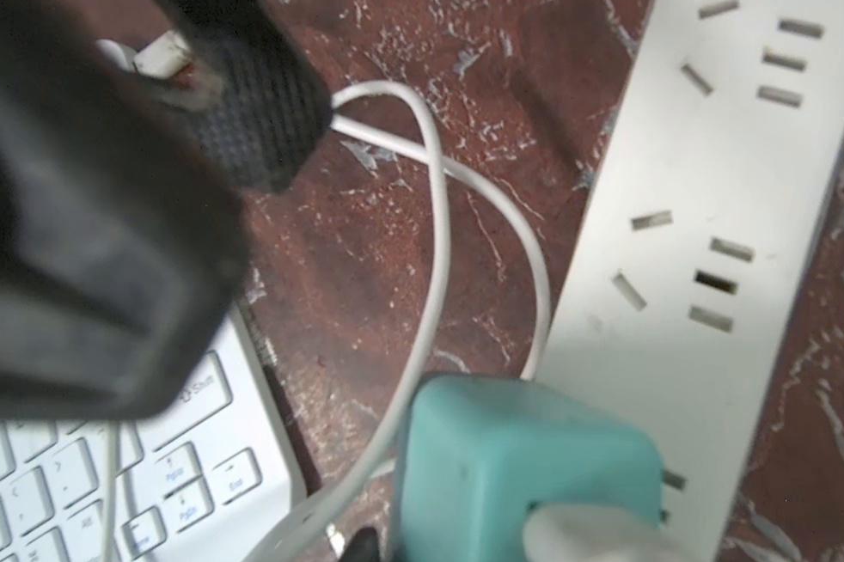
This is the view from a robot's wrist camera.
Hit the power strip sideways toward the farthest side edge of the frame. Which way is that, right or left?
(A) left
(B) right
(A)
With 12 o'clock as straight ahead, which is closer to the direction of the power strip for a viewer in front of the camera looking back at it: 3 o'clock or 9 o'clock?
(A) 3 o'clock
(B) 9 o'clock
(B)
